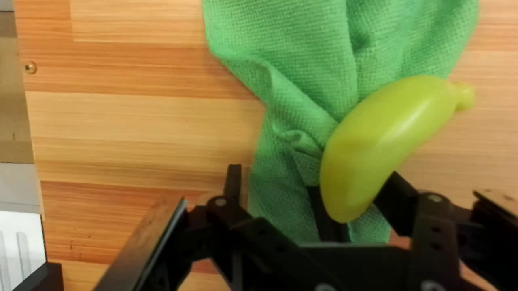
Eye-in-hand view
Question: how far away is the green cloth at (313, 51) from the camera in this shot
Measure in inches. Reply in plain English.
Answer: From the lens, the green cloth at (313, 51) is about 5.9 inches away.

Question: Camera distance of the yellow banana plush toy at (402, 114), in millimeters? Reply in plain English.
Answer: From the lens, the yellow banana plush toy at (402, 114) is about 132 millimeters away.

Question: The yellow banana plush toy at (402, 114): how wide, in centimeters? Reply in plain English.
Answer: Side to side, the width of the yellow banana plush toy at (402, 114) is about 3.2 centimeters.

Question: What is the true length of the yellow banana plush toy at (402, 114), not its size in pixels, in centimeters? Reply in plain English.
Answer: The longest visible dimension of the yellow banana plush toy at (402, 114) is 7.9 centimeters.

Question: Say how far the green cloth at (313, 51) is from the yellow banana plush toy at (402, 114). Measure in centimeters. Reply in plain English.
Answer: Straight-line distance, the green cloth at (313, 51) to the yellow banana plush toy at (402, 114): 5.2 centimeters.

